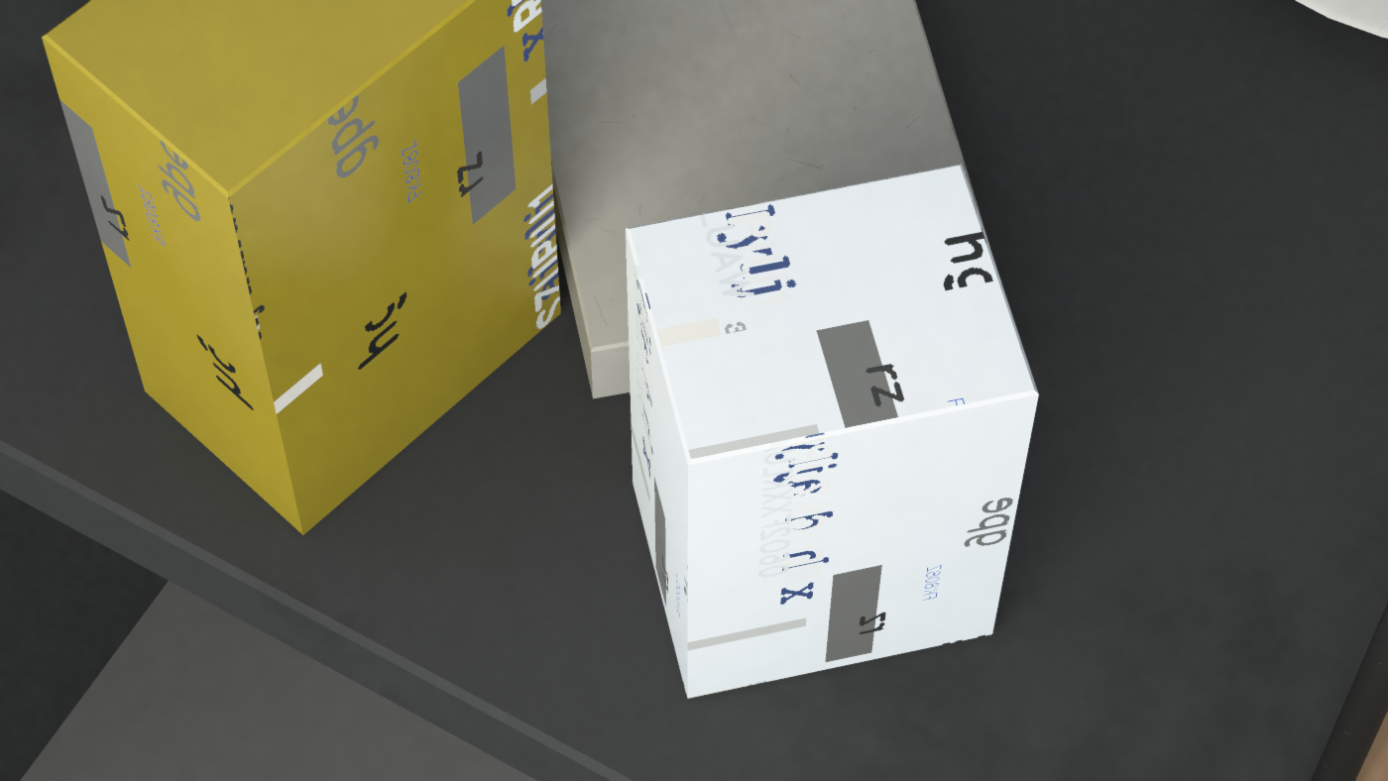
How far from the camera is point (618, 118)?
0.840m

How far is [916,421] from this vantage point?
2.249 feet

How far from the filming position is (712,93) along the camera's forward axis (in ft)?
2.771

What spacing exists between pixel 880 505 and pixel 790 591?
0.130ft

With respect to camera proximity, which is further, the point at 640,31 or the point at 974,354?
the point at 640,31

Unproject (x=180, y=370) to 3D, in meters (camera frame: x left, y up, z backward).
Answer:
(0.128, 0.005, -0.787)

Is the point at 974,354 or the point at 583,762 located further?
the point at 583,762

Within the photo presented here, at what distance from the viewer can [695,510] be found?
0.697 metres

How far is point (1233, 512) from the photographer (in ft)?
2.655

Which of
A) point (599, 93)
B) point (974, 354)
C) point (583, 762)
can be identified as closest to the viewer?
point (974, 354)

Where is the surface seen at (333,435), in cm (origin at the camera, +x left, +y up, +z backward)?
(8.9, -1.1, -78.1)

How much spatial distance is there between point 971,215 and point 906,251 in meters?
0.018

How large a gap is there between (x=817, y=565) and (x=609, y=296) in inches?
4.45

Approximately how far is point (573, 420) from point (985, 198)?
131 millimetres

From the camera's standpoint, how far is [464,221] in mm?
762

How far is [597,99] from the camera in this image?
0.844 m

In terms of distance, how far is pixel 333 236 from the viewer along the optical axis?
717mm

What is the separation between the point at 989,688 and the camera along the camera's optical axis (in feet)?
2.573

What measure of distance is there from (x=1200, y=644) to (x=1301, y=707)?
29 millimetres

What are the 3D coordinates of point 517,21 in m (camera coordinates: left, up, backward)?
(0.040, 0.084, -0.719)

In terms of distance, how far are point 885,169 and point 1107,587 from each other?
0.412 ft

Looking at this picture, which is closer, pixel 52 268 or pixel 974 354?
pixel 974 354

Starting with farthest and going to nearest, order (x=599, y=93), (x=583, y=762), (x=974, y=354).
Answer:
1. (x=599, y=93)
2. (x=583, y=762)
3. (x=974, y=354)
